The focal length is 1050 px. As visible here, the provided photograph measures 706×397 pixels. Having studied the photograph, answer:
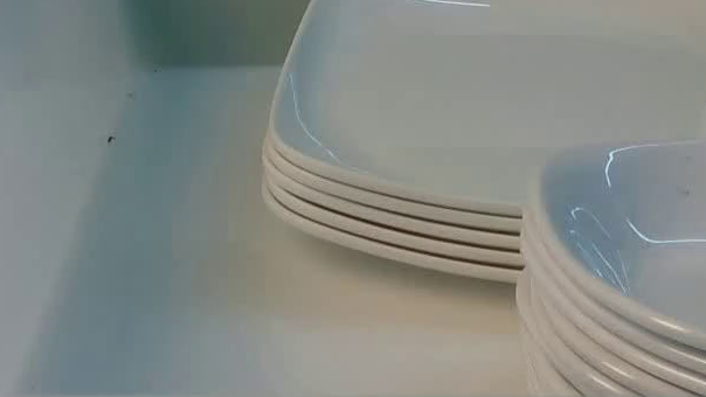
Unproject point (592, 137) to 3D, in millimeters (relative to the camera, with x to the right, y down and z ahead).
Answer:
(99, -25, 445)

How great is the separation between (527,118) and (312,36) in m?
0.105

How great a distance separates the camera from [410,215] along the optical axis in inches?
15.15

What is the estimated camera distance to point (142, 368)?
0.372 meters

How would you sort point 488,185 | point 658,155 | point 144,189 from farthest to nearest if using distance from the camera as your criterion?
point 144,189 > point 488,185 > point 658,155

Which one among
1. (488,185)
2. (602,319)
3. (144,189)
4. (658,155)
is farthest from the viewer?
(144,189)

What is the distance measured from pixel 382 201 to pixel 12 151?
0.134 meters

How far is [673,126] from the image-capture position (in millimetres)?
451

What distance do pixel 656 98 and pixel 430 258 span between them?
0.487 ft

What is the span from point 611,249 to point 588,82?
201 mm

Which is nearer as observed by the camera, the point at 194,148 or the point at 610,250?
the point at 610,250

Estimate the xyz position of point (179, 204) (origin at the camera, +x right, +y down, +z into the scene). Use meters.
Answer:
(-0.078, 0.003, 0.470)

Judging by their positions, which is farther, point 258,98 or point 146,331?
point 258,98

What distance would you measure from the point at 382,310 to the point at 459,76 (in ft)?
0.434

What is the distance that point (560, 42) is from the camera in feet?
1.697

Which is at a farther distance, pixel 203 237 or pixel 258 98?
pixel 258 98

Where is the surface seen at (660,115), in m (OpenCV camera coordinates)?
(0.132, -0.036, 0.462)

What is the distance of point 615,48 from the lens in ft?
1.686

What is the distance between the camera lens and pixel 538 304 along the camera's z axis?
29.3cm

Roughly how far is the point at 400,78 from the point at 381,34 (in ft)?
0.124

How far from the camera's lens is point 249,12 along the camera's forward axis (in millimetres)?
593

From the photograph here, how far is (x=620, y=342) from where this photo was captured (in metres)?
0.263

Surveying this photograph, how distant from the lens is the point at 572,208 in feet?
0.975
